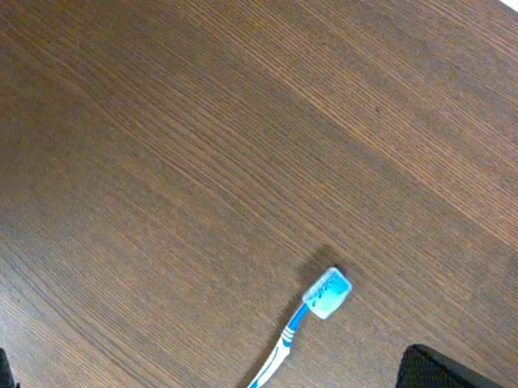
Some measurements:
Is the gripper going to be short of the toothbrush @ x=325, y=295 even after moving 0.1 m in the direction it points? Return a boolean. true
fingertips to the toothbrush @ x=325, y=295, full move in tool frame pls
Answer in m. Move 0.089 m right, 0.116 m down and 0.190 m forward.
